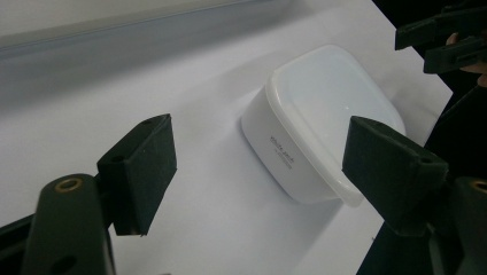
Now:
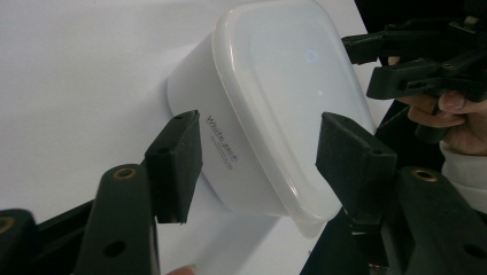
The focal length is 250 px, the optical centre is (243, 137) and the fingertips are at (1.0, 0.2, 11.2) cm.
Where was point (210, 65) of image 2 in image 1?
[266, 104]
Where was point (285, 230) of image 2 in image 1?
[348, 216]
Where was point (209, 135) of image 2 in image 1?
[273, 148]
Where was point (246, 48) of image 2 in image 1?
[289, 91]
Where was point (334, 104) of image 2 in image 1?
[364, 113]
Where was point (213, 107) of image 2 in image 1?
[272, 129]
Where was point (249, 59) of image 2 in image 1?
[292, 96]
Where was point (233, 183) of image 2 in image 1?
[294, 177]
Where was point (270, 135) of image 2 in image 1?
[313, 140]
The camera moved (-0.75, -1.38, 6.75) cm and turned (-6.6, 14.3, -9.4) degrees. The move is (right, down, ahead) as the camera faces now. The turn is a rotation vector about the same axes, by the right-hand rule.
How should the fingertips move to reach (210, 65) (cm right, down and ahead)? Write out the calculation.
In image 1: (266, 104)
Lens distortion: small
Without the rotation = (266, 104) rotated by (6.6, -14.3, 9.4) degrees = (211, 73)
Disparity in y = 73 - 65 = 8 px, too small to triangulate
Depth ≈ 11.5 cm
Right of the camera = (x - centre x) × depth / focal length = (210 - 243) × 11.5 / 250 = -1.5 cm
Down from the camera = (y - centre y) × depth / focal length = (65 - 137) × 11.5 / 250 = -3.3 cm
Offset = (right, down, depth) - fingertips = (-1.5, -3.3, 11.5) - (1.0, 0.2, 11.2) = (-2.5, -3.5, 0.3) cm
If I closed now, would that point be between the fingertips? no
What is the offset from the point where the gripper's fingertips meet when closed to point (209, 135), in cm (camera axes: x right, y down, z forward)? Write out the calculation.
In image 1: (273, 148)
Lens distortion: small
Without the rotation = (273, 148) rotated by (6.6, -14.3, 9.4) degrees = (211, 119)
Disparity in y = 119 - 135 = -16 px
Pixels from centre = 119 - 137 = -18 px
Depth = (focal length × move down - pixels from centre × move ahead) / disparity = (250 × (-1.38) - (-18) × 6.75) / (-16) = (-345 - (-121.5)) / (-16) = -223.5 / (-16) = 14.0 cm
Right of the camera = (x - centre x) × depth / focal length = (209 - 243) × 14.0 / 250 = -1.9 cm
Down from the camera = (y - centre y) × depth / focal length = (135 - 137) × 14.0 / 250 = -0.1 cm
Offset = (right, down, depth) - fingertips = (-1.9, -0.1, 14.0) - (1.0, 0.2, 11.2) = (-2.9, -0.3, 2.8) cm
If I closed now, would that point be between the fingertips? no
